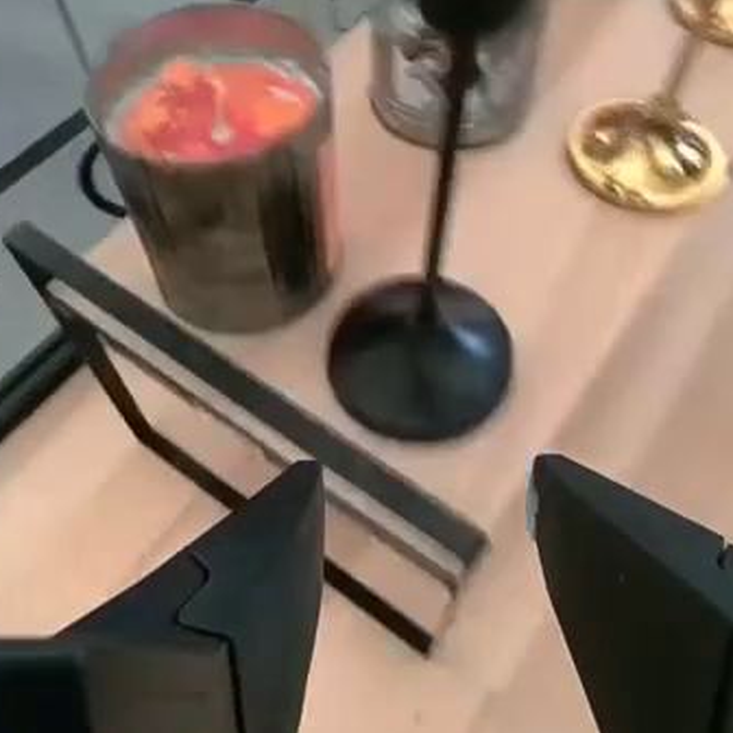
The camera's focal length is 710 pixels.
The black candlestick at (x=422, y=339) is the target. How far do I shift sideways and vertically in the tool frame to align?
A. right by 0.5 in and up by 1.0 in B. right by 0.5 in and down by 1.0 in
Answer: B. right by 0.5 in and down by 1.0 in
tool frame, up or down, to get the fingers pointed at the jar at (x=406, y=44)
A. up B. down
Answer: A. up
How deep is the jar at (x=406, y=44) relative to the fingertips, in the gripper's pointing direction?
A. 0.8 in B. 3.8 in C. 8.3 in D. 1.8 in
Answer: C. 8.3 in
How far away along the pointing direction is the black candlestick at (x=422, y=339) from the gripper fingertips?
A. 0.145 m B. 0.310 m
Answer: A. 0.145 m
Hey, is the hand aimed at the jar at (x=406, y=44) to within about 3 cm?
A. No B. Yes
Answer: A. No
